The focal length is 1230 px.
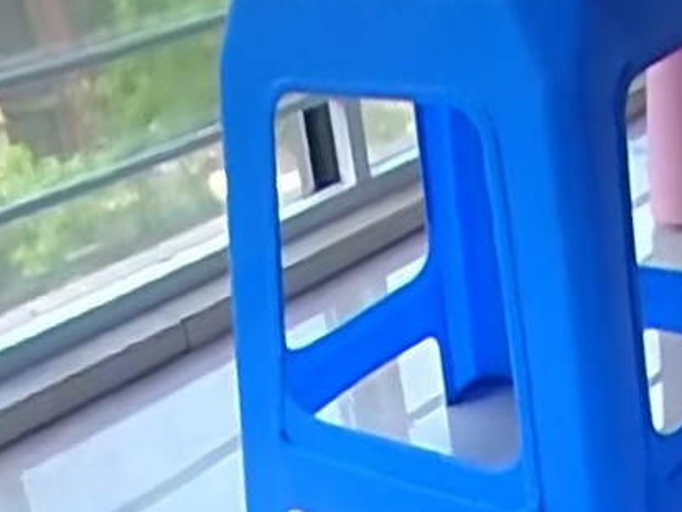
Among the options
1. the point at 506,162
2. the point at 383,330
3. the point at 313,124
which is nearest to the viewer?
the point at 506,162

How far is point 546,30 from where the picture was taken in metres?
0.711

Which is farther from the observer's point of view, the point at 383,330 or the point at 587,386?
the point at 383,330

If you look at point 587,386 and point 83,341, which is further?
point 83,341

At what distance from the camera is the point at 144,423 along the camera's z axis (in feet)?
4.673

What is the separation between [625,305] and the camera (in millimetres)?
747

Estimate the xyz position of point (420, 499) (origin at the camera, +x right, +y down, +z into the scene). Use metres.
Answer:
(0.053, 0.163, 0.813)

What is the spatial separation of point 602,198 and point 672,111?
36.11 inches

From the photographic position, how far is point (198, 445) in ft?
5.056

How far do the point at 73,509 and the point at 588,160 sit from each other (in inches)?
34.06

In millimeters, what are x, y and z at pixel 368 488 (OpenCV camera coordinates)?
(19, 164, 860)

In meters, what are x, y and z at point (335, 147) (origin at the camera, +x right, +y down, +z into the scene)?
(-0.007, -0.144, 1.644)

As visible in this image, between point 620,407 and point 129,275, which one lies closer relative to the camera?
point 620,407

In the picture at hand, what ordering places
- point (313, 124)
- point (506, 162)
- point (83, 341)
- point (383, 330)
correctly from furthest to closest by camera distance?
point (313, 124) → point (83, 341) → point (383, 330) → point (506, 162)

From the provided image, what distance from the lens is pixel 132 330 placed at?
143.1 centimetres

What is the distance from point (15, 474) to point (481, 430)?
1.572ft

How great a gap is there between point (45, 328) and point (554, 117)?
861 millimetres

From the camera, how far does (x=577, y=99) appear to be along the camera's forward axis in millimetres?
719

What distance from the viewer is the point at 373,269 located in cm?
175.7

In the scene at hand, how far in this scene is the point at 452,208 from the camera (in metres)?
1.106

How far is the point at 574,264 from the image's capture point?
726mm

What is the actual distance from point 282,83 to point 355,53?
8.0cm

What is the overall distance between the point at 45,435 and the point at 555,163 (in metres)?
0.768
